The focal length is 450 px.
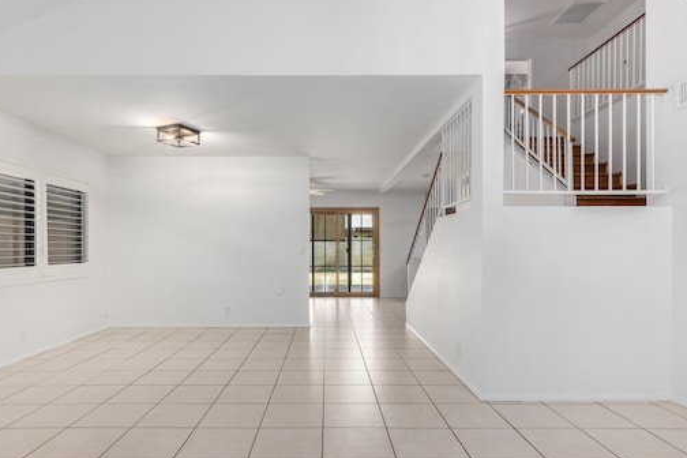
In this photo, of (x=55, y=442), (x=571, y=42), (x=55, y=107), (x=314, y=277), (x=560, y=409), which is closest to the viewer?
(x=55, y=442)

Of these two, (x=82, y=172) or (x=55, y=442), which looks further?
(x=82, y=172)

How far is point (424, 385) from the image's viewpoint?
3.97 m

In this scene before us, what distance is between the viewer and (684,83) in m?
3.64

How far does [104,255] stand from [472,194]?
5217mm

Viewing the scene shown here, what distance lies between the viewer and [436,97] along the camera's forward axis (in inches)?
168

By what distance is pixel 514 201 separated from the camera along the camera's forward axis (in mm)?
4239

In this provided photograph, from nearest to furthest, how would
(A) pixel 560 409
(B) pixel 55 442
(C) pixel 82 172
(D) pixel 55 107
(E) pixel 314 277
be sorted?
(B) pixel 55 442 → (A) pixel 560 409 → (D) pixel 55 107 → (C) pixel 82 172 → (E) pixel 314 277

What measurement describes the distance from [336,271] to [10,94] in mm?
8022

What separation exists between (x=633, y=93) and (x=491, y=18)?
1.28 meters

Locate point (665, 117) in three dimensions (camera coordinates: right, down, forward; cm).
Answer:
(257, -88, 381)

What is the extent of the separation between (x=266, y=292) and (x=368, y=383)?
2998 mm

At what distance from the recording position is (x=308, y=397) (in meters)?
3.59

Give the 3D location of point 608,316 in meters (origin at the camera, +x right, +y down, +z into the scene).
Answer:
(2.09, 0.70, 3.70)

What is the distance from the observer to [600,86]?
6.20m

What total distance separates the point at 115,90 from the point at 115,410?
8.60 feet

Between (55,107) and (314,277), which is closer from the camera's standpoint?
(55,107)

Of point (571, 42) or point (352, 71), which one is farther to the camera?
point (571, 42)

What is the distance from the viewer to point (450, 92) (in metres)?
4.13

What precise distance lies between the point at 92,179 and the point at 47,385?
10.5ft

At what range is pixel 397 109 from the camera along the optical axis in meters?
4.55

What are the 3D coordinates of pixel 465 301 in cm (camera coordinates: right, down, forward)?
(108, 65, 410)

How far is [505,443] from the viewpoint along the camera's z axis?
2820 millimetres
